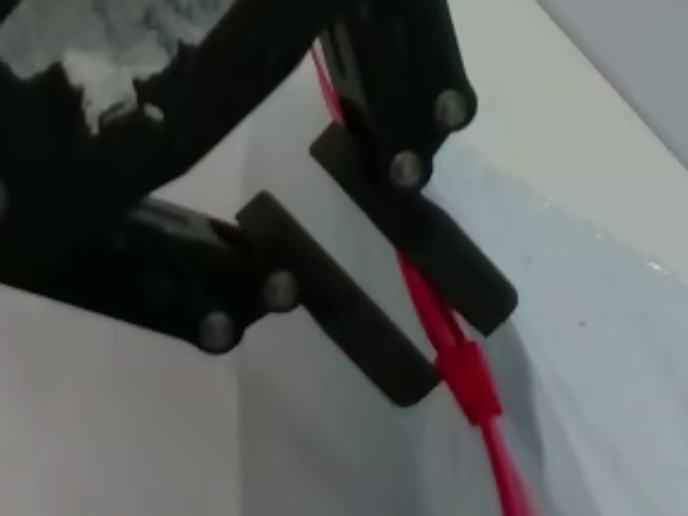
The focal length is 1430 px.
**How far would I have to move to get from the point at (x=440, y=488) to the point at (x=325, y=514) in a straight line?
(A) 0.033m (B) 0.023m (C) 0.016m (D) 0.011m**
A

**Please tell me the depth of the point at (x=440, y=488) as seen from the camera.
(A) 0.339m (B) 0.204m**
A

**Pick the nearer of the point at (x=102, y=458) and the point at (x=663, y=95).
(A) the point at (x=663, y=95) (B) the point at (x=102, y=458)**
B

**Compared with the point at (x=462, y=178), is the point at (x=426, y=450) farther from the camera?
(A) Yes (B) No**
B

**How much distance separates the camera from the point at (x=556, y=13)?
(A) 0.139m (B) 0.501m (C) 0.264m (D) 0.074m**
B

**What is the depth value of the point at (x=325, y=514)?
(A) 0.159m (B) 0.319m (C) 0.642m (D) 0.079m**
B

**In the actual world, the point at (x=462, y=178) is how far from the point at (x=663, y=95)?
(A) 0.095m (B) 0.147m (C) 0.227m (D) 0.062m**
A

